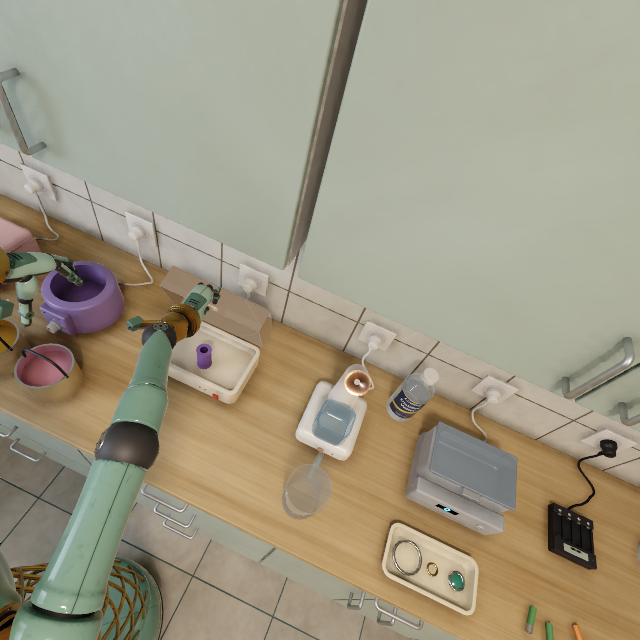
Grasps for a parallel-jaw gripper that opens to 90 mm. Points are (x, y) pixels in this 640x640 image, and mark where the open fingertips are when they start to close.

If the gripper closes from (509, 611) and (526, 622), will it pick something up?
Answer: No

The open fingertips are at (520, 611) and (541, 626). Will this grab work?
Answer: Yes

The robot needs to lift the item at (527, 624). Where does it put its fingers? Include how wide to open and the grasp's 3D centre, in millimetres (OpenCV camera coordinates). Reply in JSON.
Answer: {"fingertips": [[521, 612], [539, 625]], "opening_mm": 40, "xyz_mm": [447, 635, 810]}

